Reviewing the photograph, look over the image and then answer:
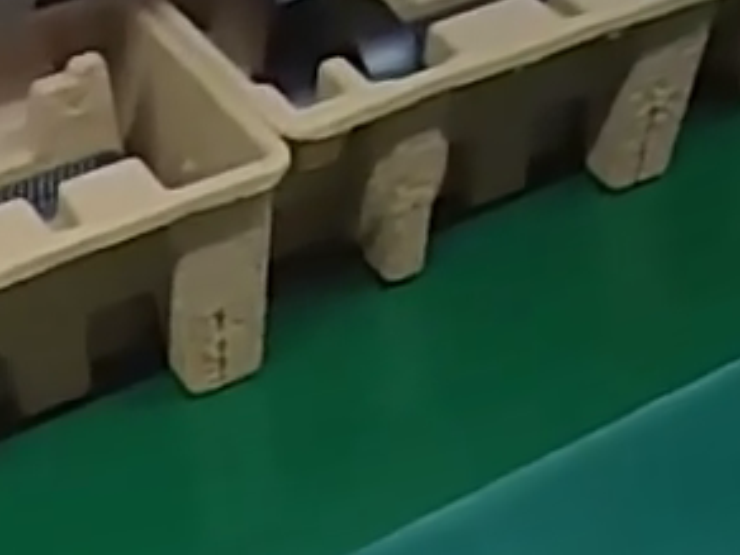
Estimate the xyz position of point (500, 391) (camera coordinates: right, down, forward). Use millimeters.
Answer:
(57, 50, 649)

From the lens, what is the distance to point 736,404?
56.6cm

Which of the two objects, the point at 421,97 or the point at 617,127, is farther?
the point at 617,127

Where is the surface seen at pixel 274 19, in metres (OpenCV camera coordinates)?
(-0.042, -0.112, 0.650)

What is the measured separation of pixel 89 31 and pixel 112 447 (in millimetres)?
170

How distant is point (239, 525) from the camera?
0.612 metres

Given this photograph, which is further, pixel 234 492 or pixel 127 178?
pixel 234 492

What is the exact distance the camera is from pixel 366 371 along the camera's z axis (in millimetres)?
638

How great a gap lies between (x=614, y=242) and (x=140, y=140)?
23.4 centimetres

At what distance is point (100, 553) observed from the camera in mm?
587

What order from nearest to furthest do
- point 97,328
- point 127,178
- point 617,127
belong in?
point 127,178
point 97,328
point 617,127

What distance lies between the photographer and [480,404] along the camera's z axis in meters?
0.646

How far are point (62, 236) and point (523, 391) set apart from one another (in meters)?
0.237

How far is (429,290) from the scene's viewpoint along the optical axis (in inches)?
25.57

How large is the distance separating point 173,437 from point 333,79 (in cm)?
15.8

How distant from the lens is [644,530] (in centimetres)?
51.0

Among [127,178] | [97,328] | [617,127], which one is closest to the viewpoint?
[127,178]

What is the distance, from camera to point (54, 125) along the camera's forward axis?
1.899 feet

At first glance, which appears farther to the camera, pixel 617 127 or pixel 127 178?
pixel 617 127

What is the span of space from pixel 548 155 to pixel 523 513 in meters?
0.222

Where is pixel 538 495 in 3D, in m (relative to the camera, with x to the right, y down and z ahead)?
(0.059, 0.077, 0.521)

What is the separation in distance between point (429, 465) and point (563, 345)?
8.3 cm

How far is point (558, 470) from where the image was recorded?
526 mm
